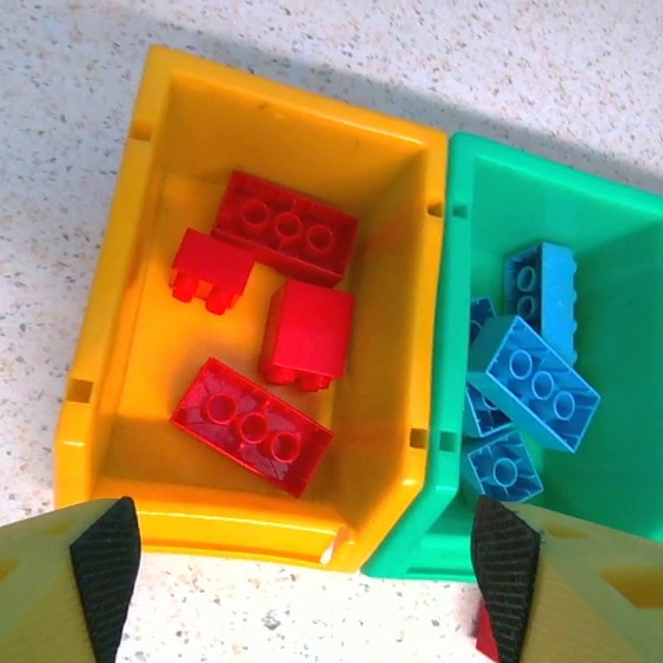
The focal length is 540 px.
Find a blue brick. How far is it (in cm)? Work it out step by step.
Position in the image: (515, 369)
Edge pixels: (478, 335), (584, 432)
Size in pixels = sqrt((584 - 478)^2 + (432 - 335)^2) = 144 px
True size: about 6.7 cm
Distance from the camera = focal length * true size / size in pixels = 540 * 6.7 / 144 = 25.1 cm
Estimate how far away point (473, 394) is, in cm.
25.6
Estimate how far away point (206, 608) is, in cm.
23.2
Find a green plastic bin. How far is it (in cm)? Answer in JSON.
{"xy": [629, 477], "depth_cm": 23.6}
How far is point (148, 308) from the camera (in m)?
0.246
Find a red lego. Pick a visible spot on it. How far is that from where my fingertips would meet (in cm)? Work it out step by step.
Where the fingertips would meet: at (307, 528), depth: about 9.3 cm
Red lego: at (294, 234), depth: about 25.2 cm
Ahead = object depth - fingertip depth = 25.2 - 9.3 = 15.9 cm
Right of the fingertips: about -0.4 cm
Down from the fingertips: about -7.9 cm
Straight-line distance = sqrt(ahead^2 + right^2 + down^2) = sqrt(15.9^2 + (-0.4)^2 + (-7.9)^2) = 17.8 cm
